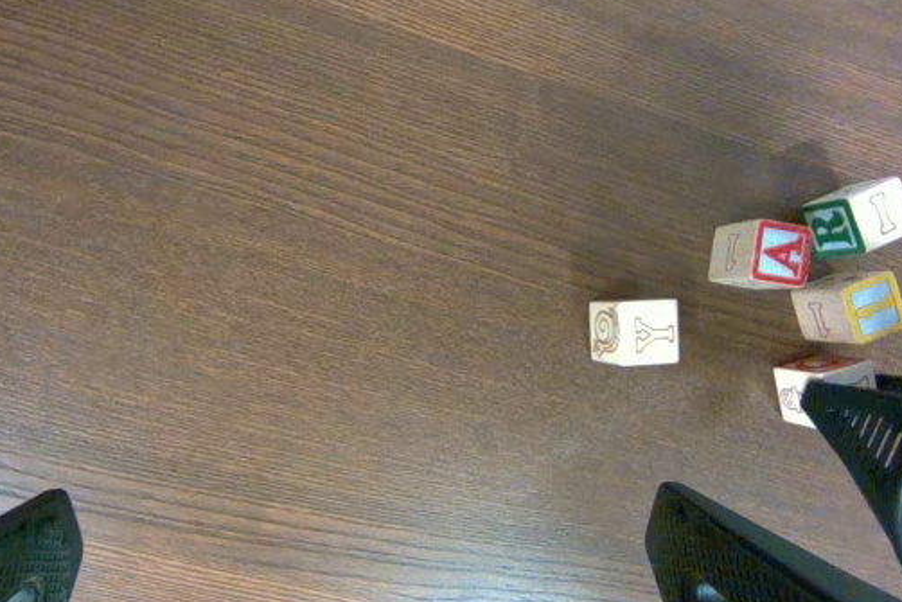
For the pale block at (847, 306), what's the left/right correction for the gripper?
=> 23.7 centimeters right
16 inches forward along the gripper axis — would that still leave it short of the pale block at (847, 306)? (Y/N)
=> N
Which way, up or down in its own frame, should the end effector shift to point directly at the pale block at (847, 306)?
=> down
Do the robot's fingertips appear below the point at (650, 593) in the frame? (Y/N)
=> N
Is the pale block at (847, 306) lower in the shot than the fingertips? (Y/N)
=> N
